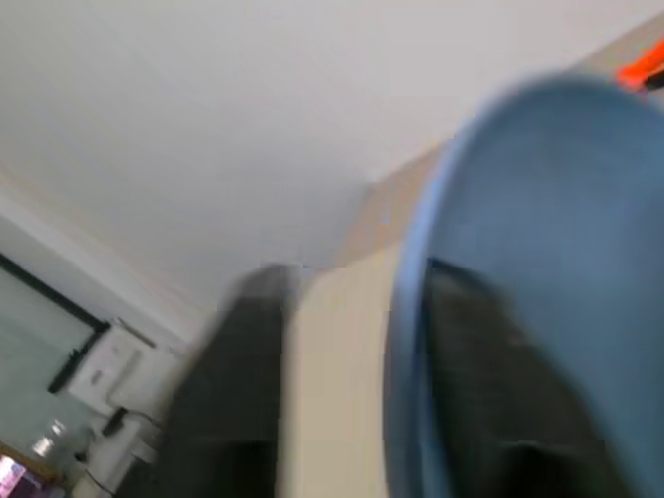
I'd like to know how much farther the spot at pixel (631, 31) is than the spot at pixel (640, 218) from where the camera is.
Approximately 0.411 m.
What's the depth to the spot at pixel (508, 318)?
The depth is 0.078 m.
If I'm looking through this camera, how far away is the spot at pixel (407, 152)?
Its depth is about 0.809 m.
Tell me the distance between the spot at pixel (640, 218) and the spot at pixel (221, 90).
About 0.774 m, straight-line.
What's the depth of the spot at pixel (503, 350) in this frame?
Around 0.071 m.
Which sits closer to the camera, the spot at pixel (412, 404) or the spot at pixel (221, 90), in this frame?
Going with the spot at pixel (412, 404).
